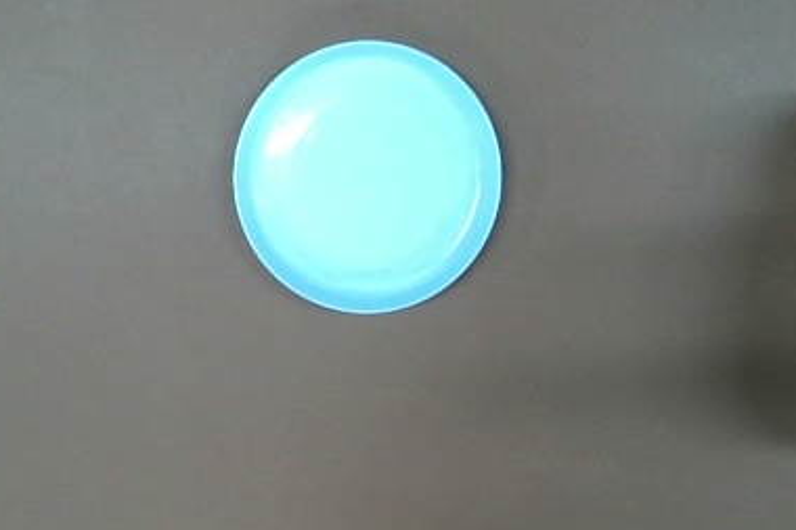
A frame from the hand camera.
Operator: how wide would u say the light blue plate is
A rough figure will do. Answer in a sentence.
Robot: The light blue plate is roughly 18 centimetres across.
